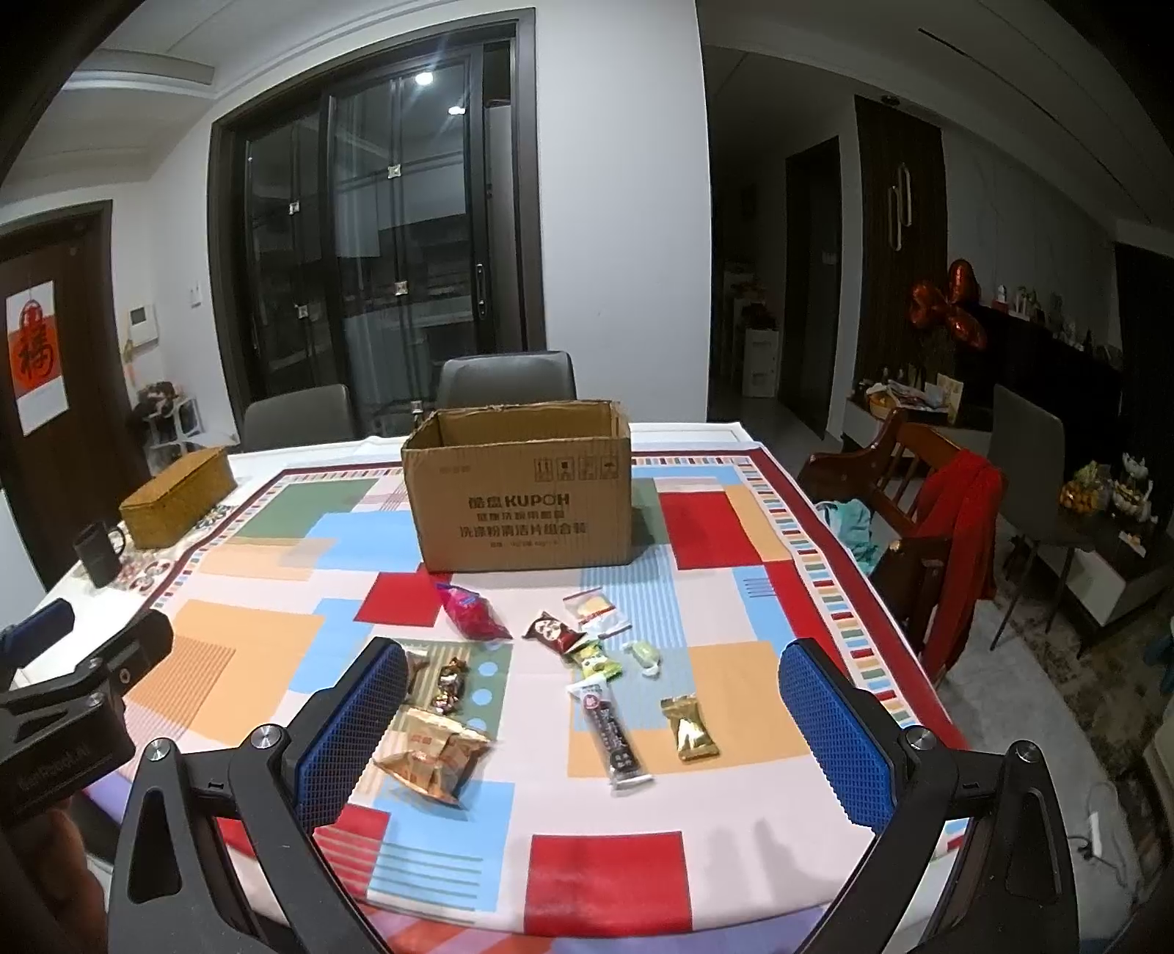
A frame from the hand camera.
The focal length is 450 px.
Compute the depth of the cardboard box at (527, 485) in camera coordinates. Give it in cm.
Roughly 44.5 centimeters from the viewpoint.
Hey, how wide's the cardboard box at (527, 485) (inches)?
That'd be about 9.0 inches.
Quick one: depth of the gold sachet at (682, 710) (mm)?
324 millimeters.
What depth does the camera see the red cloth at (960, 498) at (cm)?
57.6 centimeters.
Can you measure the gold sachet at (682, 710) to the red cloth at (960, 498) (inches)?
The distance is about 24.6 inches.
